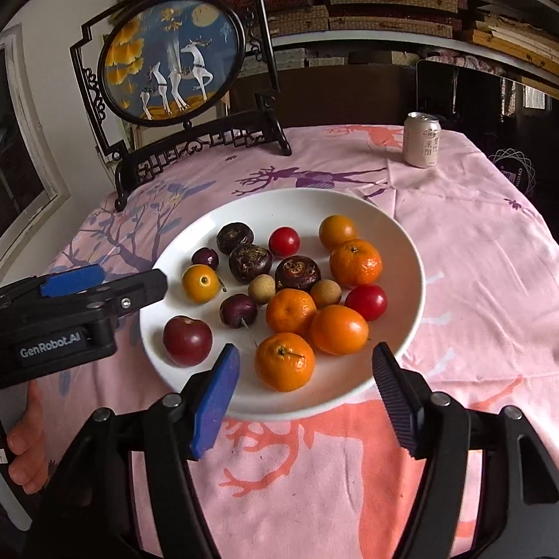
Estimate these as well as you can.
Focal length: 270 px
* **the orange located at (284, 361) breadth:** 3.8cm.
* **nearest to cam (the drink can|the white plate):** The white plate.
